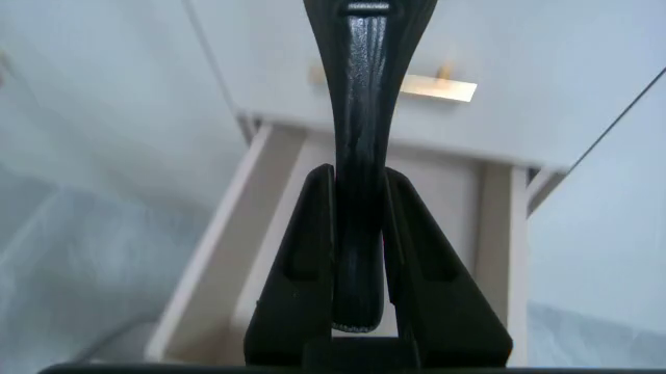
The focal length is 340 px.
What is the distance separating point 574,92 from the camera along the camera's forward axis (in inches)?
10.34

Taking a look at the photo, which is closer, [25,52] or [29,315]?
[25,52]

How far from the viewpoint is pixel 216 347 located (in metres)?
0.441

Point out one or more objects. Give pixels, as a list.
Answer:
- drawer (239,239)

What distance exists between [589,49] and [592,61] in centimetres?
1.1

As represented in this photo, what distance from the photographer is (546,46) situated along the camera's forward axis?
0.237m

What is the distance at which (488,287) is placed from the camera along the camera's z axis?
0.395 m

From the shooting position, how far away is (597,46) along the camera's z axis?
228 millimetres

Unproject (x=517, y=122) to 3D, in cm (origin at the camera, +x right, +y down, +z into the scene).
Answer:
(16.5, -5.9, 30.1)

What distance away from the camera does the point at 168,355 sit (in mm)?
338

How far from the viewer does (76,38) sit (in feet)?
1.176

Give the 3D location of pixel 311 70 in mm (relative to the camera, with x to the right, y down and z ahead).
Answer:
(-18, -109, 314)

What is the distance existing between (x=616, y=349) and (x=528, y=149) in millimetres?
677

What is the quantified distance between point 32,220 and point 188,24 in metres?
1.006

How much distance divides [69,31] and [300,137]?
0.308m

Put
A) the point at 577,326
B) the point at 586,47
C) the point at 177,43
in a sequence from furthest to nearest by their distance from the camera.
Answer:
1. the point at 577,326
2. the point at 177,43
3. the point at 586,47

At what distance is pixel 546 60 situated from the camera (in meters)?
0.247
